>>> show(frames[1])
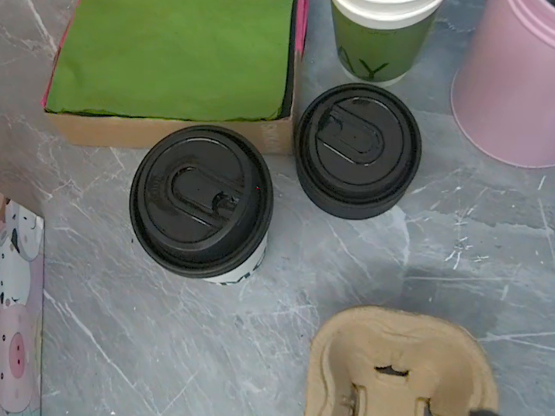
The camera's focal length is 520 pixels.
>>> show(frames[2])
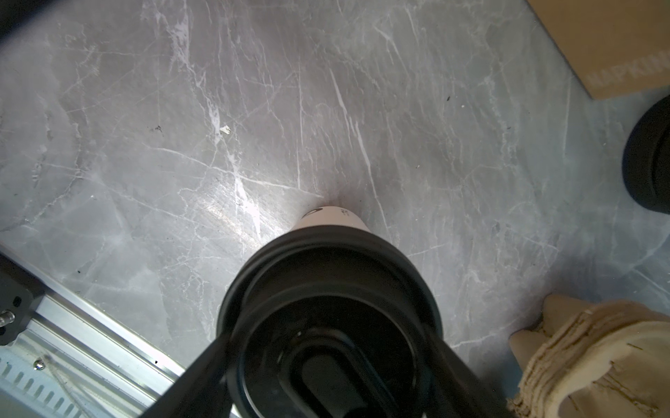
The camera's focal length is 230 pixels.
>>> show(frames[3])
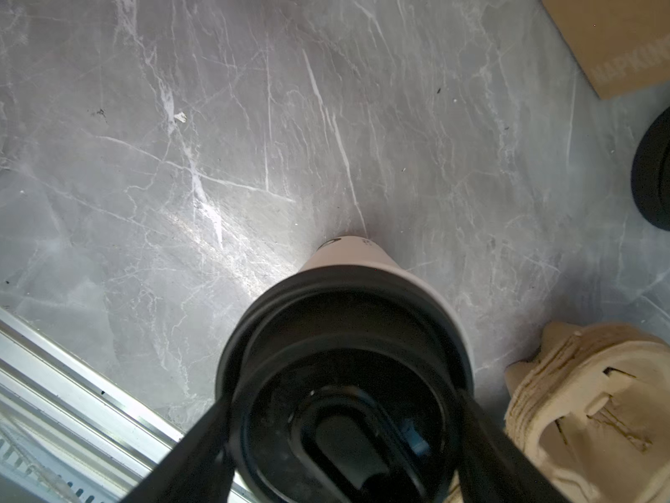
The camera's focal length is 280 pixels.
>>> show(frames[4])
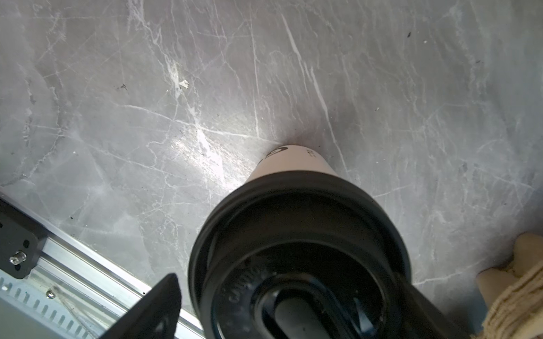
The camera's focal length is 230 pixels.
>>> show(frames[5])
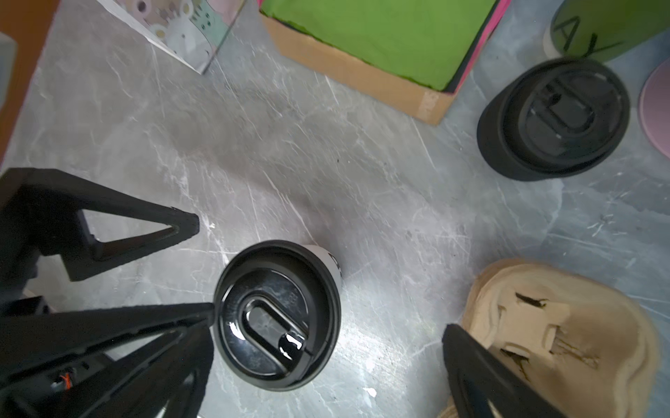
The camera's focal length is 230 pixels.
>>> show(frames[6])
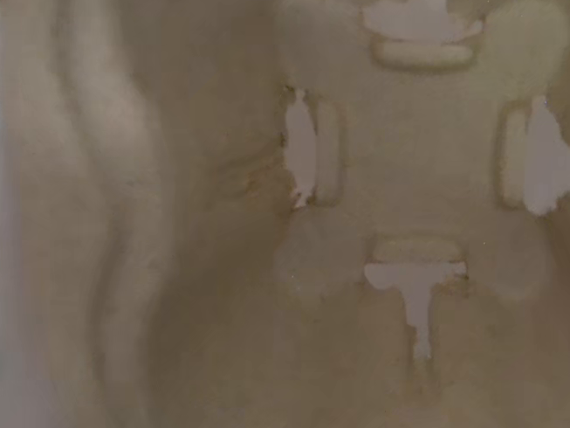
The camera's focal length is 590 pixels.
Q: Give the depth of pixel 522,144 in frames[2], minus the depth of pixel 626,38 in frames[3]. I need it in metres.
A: 0.040m
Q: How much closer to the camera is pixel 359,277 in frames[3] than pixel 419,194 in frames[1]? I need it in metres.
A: 0.338m
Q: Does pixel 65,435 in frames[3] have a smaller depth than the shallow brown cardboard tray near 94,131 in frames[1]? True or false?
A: true
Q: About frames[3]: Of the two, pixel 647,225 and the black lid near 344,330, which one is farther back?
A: pixel 647,225
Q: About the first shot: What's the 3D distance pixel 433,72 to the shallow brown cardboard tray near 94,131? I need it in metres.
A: 0.291m
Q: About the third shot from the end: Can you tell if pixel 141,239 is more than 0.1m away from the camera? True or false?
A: true
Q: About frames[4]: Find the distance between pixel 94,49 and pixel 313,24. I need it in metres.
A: 0.176m
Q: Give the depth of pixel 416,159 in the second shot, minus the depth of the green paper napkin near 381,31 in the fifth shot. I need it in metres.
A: -0.036m
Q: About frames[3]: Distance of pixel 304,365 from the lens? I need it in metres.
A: 0.078m
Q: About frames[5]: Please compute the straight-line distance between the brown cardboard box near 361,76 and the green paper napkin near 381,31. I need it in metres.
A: 0.038m
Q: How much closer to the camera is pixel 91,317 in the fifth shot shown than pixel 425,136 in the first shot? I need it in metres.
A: 0.349m
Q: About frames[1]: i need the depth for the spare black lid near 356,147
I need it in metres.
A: 0.380m
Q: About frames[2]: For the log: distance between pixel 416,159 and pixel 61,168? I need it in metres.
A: 0.281m
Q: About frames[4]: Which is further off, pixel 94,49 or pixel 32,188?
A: pixel 32,188
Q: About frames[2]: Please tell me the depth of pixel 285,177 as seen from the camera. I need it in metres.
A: 0.187m
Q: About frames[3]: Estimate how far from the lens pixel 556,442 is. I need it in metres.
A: 0.184m
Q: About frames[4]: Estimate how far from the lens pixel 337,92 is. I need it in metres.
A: 0.174m
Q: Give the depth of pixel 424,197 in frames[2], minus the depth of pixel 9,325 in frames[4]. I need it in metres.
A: -0.127m
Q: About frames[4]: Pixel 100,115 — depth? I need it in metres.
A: 0.208m
